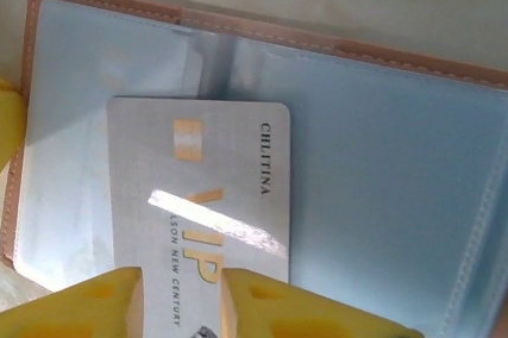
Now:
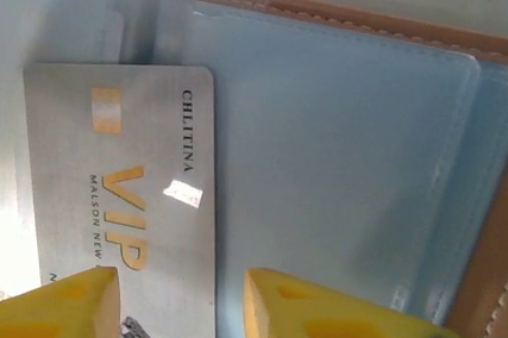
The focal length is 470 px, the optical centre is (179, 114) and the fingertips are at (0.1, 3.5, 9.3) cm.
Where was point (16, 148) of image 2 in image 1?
[95, 173]
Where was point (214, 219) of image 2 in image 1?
[289, 238]
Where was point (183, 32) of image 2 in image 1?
[258, 72]
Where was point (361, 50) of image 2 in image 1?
[418, 88]
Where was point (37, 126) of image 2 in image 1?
[118, 153]
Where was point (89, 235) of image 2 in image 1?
[167, 251]
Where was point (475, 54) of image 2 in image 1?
out of view
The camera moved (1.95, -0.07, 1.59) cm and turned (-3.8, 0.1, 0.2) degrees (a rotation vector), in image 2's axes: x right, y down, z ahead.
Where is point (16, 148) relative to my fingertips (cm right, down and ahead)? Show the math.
Same point in image 1: (95, 173)
Lens distortion: small
Corrected for the turn = (95, 173) rotated by (3.8, -0.1, -0.2) degrees = (95, 142)
Shift in x = 95 - 16 = 79 px
Pixels from centre = 95 - 179 = -84 px
Depth = (focal length × move right - pixels from centre × move ahead) / shift = (470 × 1.95 - (-84) × 1.59) / 79 = (916.5 - (-133.56)) / 79 = 1050.06 / 79 = 13.3 cm
Right of the camera = (x - centre x) × depth / focal length = (16 - 179) × 13.3 / 470 = -4.6 cm
Down from the camera = (y - centre y) × depth / focal length = (148 - 114) × 13.3 / 470 = 1.0 cm
From the fingertips = (right, down, depth) - fingertips = (-4.6, 1.0, 13.3) - (0.1, 3.5, 9.3) = (-4.7, -2.5, 4.0) cm
If I closed now, would that point be between the fingertips? no
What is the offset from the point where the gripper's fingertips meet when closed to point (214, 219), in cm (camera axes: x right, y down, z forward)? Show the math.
Same point in image 1: (289, 238)
Lens distortion: small
Corrected for the turn = (289, 238) rotated by (3.8, -0.1, -0.2) degrees = (287, 205)
Shift in x = 287 - 214 = 73 px
Pixels from centre = 287 - 179 = 108 px
Depth = (focal length × move right - pixels from centre × move ahead) / shift = (470 × 1.95 - 108 × 1.59) / 73 = (916.5 - 171.72) / 73 = 744.78 / 73 = 10.2 cm
Right of the camera = (x - centre x) × depth / focal length = (214 - 179) × 10.2 / 470 = 0.8 cm
Down from the camera = (y - centre y) × depth / focal length = (219 - 114) × 10.2 / 470 = 2.3 cm
From the fingertips = (right, down, depth) - fingertips = (0.8, 2.3, 10.2) - (0.1, 3.5, 9.3) = (0.7, -1.2, 0.9) cm
If I closed now, would that point be between the fingertips? maybe
